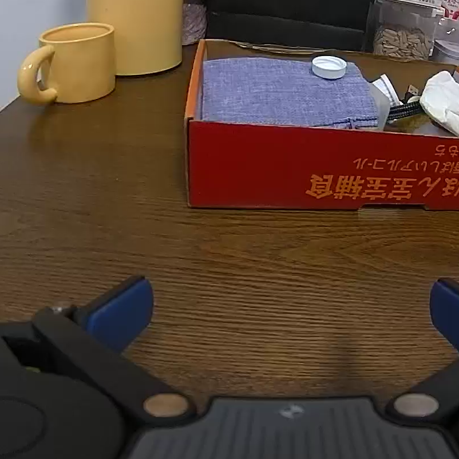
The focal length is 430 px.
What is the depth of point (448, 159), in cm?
31.4
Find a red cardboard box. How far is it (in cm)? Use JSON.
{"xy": [349, 168], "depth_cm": 30.6}
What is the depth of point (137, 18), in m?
0.495
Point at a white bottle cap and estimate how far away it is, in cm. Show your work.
Location: (328, 66)
Opposite edges: (311, 65), (346, 69)
Apparent size = sqrt((346 - 311)**2 + (69 - 65)**2) = 35 px
True size ~ 3.0 cm
Depth = focal length * true size / apparent size = 430 * 3.0 / 35 = 36.9 cm
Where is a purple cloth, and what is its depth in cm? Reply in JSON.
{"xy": [285, 97], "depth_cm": 34.3}
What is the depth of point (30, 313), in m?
0.205
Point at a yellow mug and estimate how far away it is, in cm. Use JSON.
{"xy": [74, 64], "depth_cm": 42.1}
